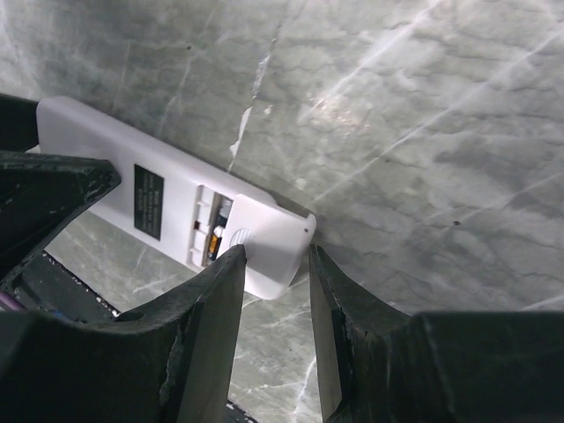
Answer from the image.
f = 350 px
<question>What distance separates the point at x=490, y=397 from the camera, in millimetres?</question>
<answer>29 millimetres or so.</answer>
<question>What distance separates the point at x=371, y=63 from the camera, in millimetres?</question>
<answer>115 millimetres or so.</answer>
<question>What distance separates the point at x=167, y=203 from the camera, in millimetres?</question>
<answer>157 millimetres or so.</answer>
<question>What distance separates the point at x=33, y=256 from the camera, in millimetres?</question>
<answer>142 millimetres or so.</answer>
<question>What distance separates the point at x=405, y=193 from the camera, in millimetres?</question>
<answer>127 millimetres or so.</answer>
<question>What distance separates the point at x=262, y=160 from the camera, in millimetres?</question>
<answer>148 millimetres or so.</answer>
